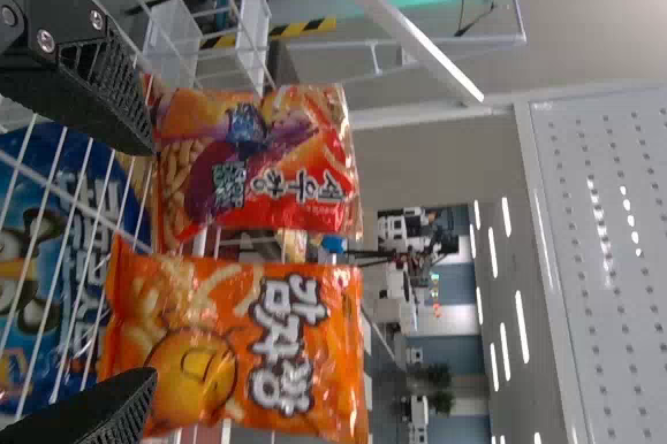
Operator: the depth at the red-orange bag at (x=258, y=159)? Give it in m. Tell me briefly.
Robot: Measured from the camera, the red-orange bag at (x=258, y=159) is 0.408 m away.
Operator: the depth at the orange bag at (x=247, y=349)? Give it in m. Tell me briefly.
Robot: Measured from the camera, the orange bag at (x=247, y=349) is 0.349 m away.
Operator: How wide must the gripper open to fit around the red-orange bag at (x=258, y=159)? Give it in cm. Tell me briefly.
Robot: The width of the red-orange bag at (x=258, y=159) is 13.3 cm.
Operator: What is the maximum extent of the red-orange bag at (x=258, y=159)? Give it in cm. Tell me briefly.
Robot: The maximum extent of the red-orange bag at (x=258, y=159) is roughly 18.7 cm.
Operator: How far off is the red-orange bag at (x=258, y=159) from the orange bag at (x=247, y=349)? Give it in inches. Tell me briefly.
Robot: distance from the orange bag at (x=247, y=349) to the red-orange bag at (x=258, y=159) is roughly 6.7 in
